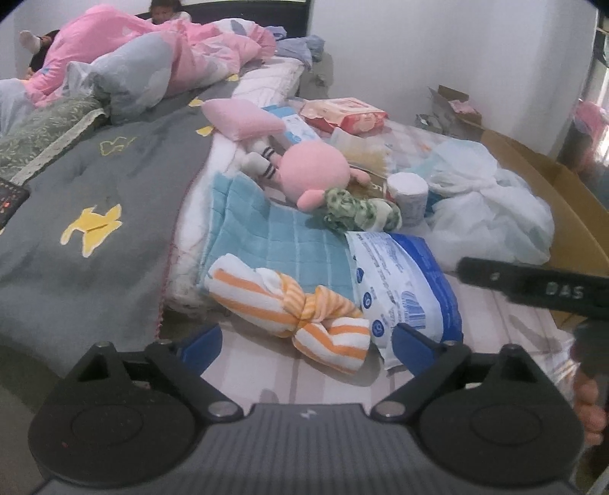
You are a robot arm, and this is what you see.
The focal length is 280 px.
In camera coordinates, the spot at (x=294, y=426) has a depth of 54 millimetres.
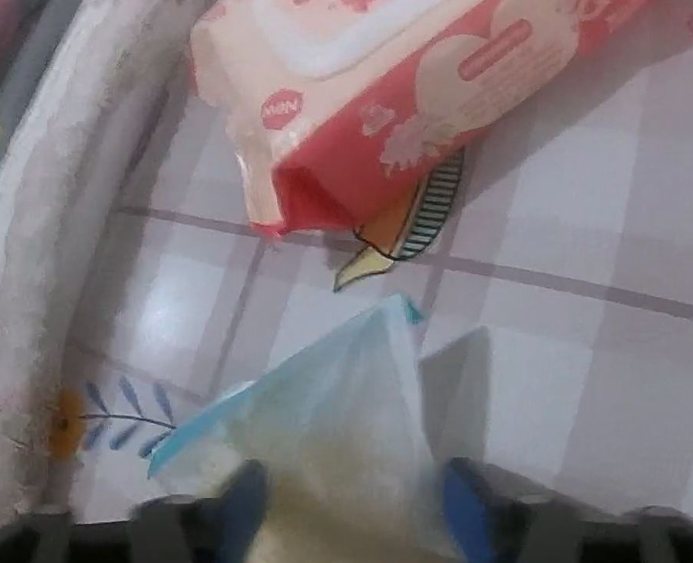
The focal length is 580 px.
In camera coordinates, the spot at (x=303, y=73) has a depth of 175 millimetres.
